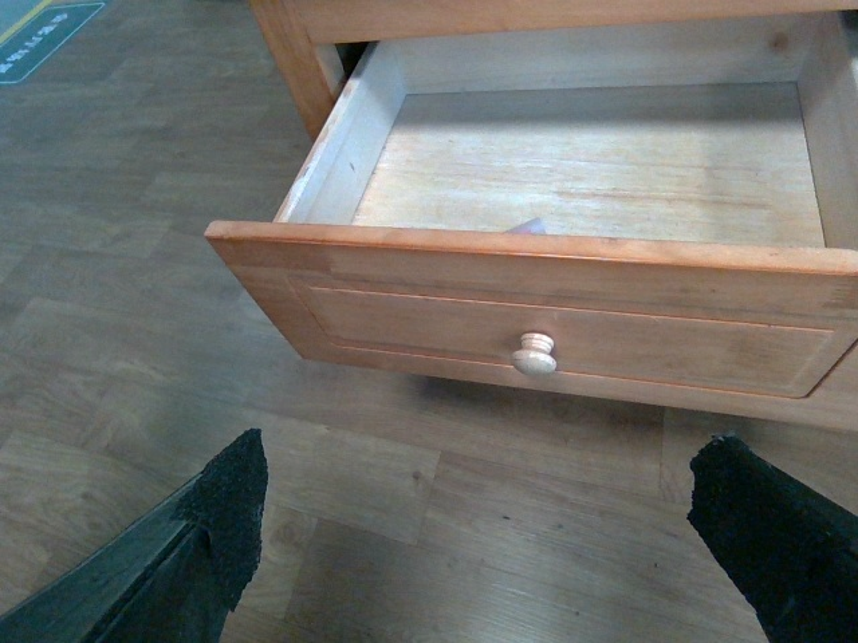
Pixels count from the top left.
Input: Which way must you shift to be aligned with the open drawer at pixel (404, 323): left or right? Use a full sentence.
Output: From the hand's current position, the open drawer at pixel (404, 323) is to the left.
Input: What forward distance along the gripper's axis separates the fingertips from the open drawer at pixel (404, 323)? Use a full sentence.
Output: Along where the gripper points, the separation between its tips and the open drawer at pixel (404, 323) is 0.204 m.
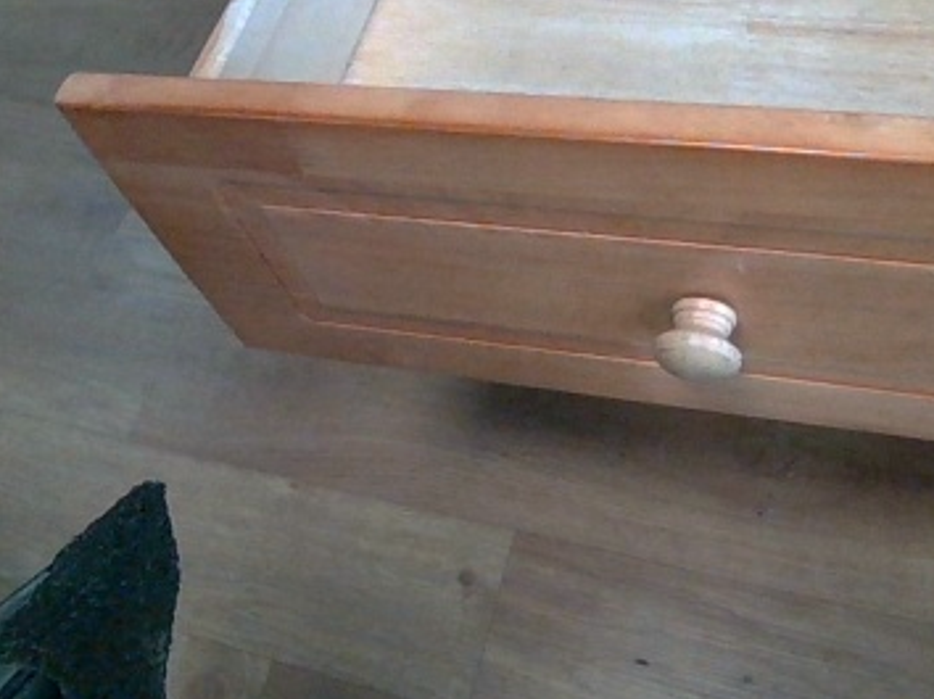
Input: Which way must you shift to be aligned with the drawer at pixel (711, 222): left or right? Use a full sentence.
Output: From the hand's current position, the drawer at pixel (711, 222) is to the right.
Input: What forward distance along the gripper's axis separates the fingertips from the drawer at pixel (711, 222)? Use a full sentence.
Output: Along where the gripper points, the separation between its tips and the drawer at pixel (711, 222) is 0.161 m.
